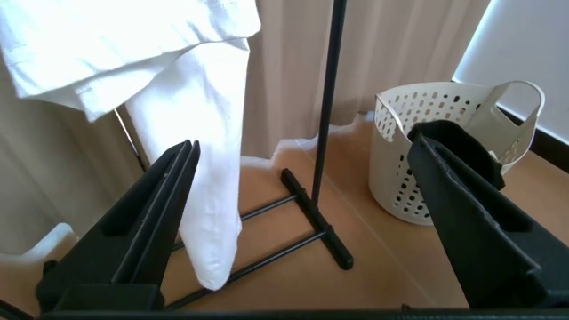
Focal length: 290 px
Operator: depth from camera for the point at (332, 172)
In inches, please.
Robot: 44.3 in
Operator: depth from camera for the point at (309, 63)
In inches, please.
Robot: 37.8 in
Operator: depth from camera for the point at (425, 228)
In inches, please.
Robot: 36.9 in
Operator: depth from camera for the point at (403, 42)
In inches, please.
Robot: 42.6 in
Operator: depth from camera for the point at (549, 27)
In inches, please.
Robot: 40.7 in
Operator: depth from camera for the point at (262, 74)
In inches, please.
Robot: 34.4 in
